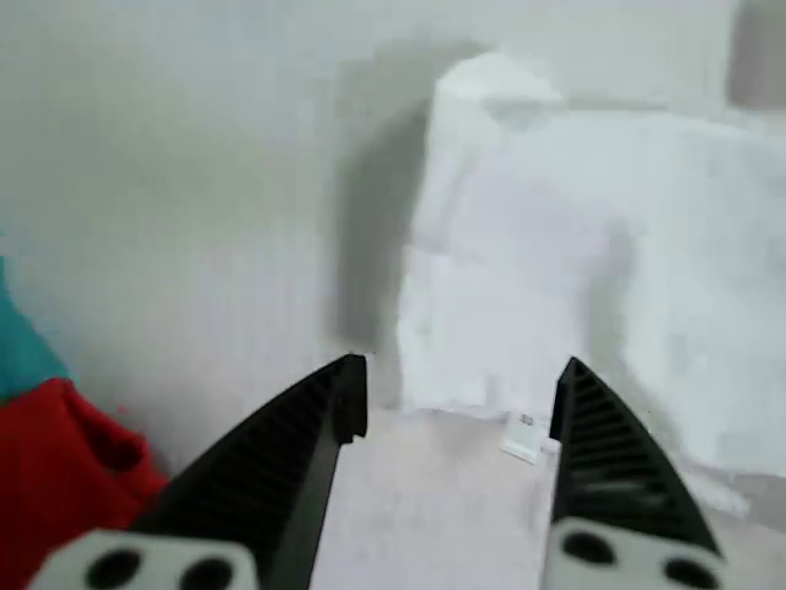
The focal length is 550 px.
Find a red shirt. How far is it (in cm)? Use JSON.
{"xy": [49, 481], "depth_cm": 16.5}
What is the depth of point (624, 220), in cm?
20.6
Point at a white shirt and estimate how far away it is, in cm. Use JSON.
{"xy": [590, 246], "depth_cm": 20.8}
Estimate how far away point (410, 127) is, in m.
0.203
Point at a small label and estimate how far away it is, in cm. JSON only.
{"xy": [525, 435], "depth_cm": 22.0}
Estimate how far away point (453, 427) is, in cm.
22.1
